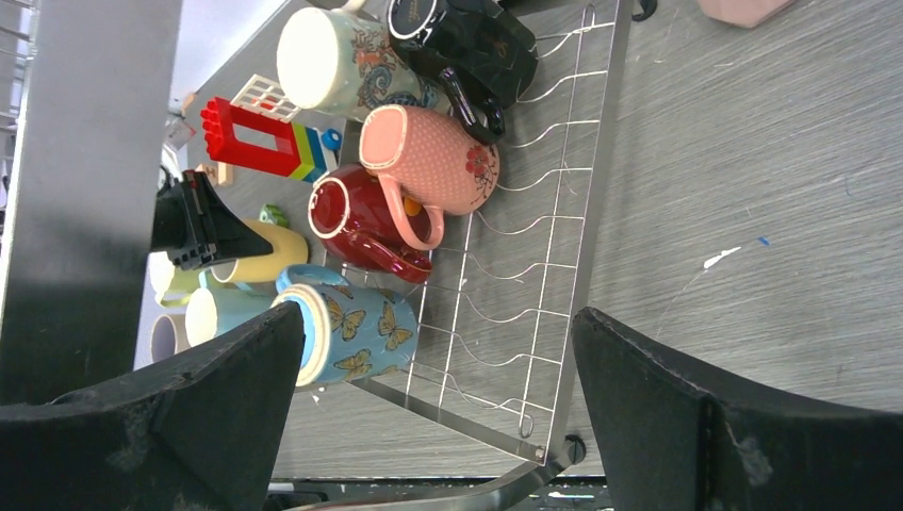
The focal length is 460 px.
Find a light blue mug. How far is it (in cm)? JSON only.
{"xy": [224, 303], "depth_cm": 57.4}
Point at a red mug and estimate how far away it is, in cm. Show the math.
Location: (349, 217)
Opposite edges: (326, 176), (389, 272)
Size in the image = √((389 − 326)² + (272 − 176)²) = 115 px
True size ≈ 10.3 cm
Depth = focal length × true size / size in the image = 460 × 10.3 / 115 = 41.2 cm
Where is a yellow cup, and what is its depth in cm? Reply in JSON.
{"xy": [258, 268], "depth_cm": 58.0}
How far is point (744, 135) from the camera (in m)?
0.33
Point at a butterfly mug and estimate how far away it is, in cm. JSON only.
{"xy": [359, 318], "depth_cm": 38.5}
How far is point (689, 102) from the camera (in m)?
0.36
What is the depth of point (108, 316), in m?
0.12
